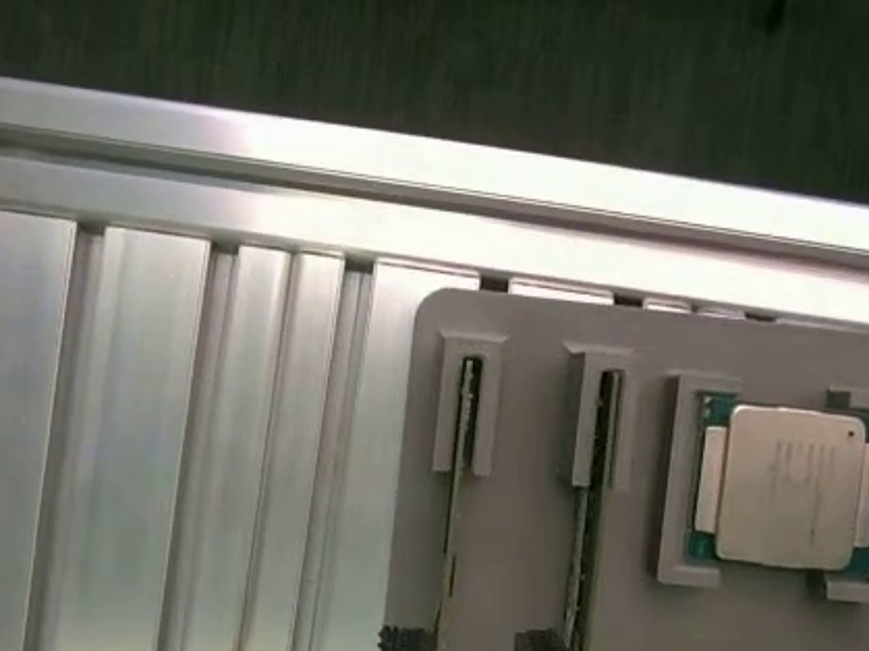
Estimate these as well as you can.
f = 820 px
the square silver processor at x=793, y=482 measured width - 3.7 centimetres.
